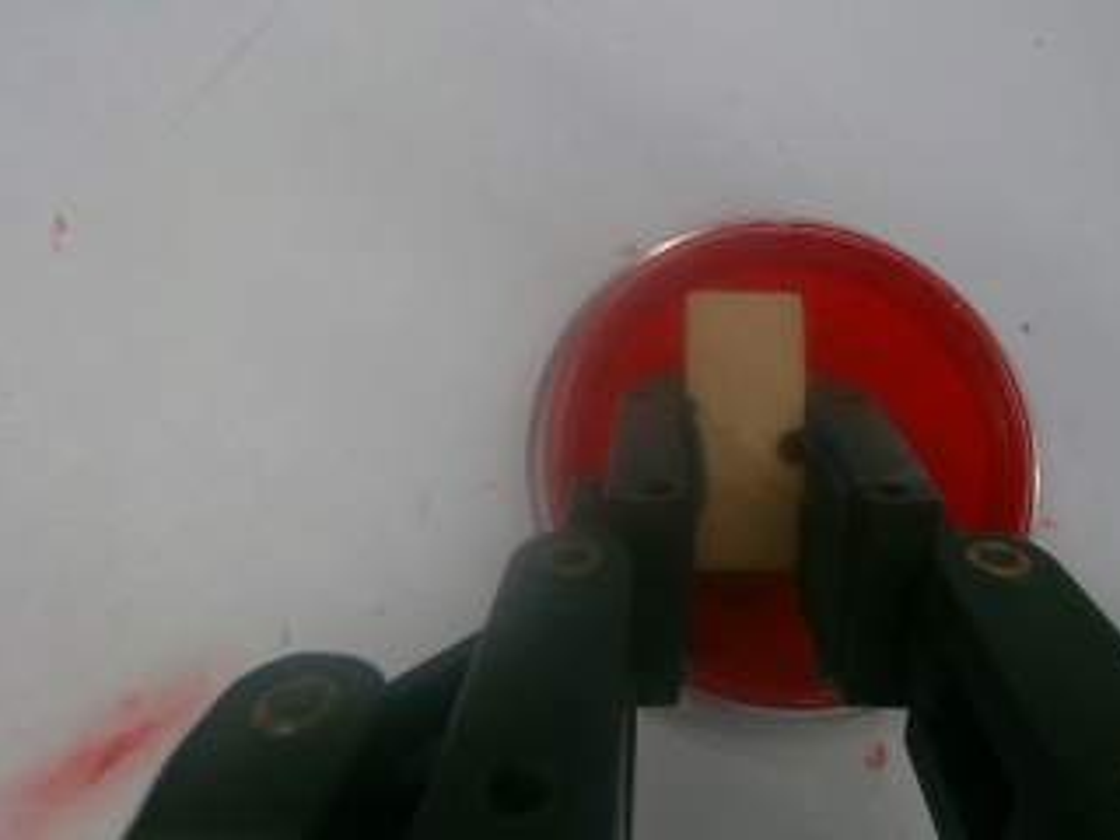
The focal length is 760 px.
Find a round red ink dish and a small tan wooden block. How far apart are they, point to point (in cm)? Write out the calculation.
Round red ink dish: pixel (918, 334), depth ~ 12.5 cm
Small tan wooden block: pixel (743, 372), depth ~ 9.6 cm
Offset across the image ~ 3.2 cm
Depth offset = 12.5 - 9.6 = 2.9 cm
Total distance = sqrt(offset across the image**2 + depth offset**2) = sqrt(3.2**2 + 2.9**2) = 4.3 cm
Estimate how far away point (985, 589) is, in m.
0.067
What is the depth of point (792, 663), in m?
0.109
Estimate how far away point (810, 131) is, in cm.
14.7
